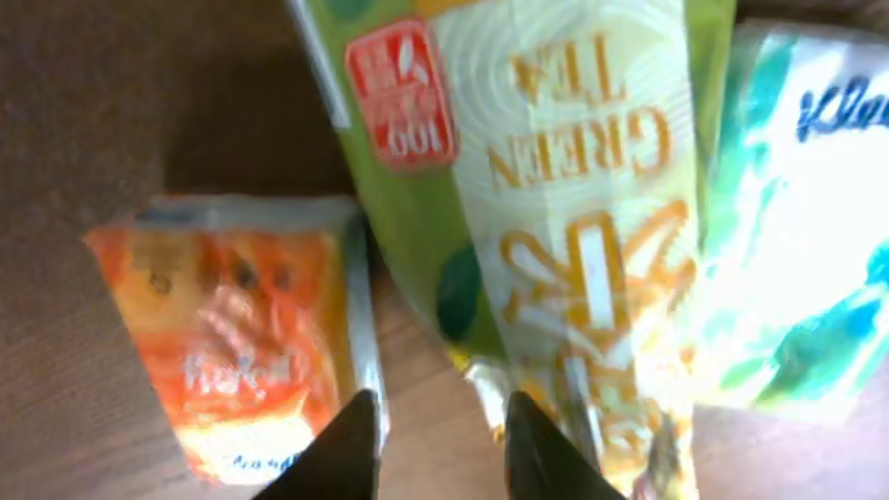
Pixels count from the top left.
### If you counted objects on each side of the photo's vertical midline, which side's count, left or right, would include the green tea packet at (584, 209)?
Right

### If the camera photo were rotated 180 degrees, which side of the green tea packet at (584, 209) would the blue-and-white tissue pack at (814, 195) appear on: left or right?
Left

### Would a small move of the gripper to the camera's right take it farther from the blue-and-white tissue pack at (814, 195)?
No

